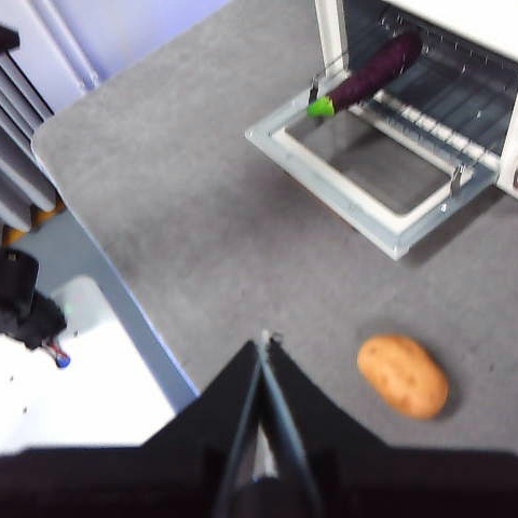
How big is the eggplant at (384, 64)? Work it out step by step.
Physical size ≈ 15.6 cm
Endpoints: (322, 115), (419, 37)
Apparent size = √((419 - 322)² + (115 - 37)²) = 124 px
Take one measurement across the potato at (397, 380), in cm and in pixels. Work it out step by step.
Physical size ≈ 5.9 cm
Endpoints: (381, 395), (427, 354)
Apparent size = √((427 - 381)² + (395 - 354)²) = 62 px
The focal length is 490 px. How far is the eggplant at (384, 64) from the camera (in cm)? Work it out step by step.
Depth = focal length × physical size / apparent size = 490 × 15.6 / 124 = 61.6 cm
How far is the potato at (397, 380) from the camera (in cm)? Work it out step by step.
Depth = focal length × physical size / apparent size = 490 × 5.9 / 62 = 46.6 cm
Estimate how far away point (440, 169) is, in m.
0.625
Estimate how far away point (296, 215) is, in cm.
63.9
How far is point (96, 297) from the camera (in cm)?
64.6
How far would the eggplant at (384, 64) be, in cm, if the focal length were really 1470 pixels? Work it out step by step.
Depth = focal length × physical size / apparent size = 1470 × 15.6 / 124 = 184.9 cm
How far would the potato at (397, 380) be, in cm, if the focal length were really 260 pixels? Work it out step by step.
Depth = focal length × physical size / apparent size = 260 × 5.9 / 62 = 24.7 cm
